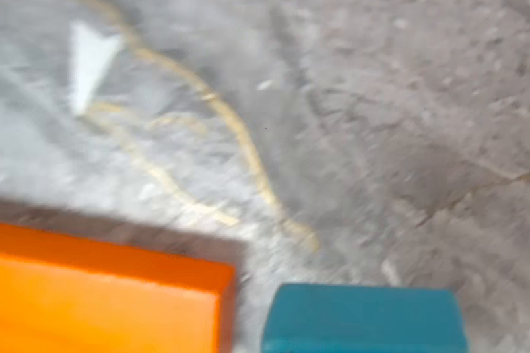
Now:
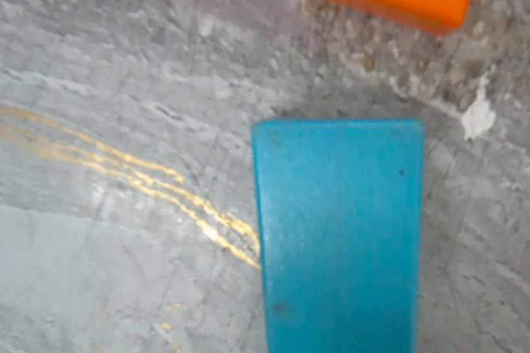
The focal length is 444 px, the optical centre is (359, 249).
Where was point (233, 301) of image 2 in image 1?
out of view
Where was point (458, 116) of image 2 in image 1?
out of view
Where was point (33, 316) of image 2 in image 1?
out of view
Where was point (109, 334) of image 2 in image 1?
out of view
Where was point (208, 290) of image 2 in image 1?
out of view
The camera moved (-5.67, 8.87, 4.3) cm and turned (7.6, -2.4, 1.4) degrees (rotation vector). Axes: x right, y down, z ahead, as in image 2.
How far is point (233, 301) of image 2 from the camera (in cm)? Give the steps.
Match in image 1: out of view, so can't triangulate
Estimated depth ~ 10.1 cm
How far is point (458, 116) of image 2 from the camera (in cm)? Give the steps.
Match in image 1: out of view, so can't triangulate
Estimated depth ~ 8.7 cm
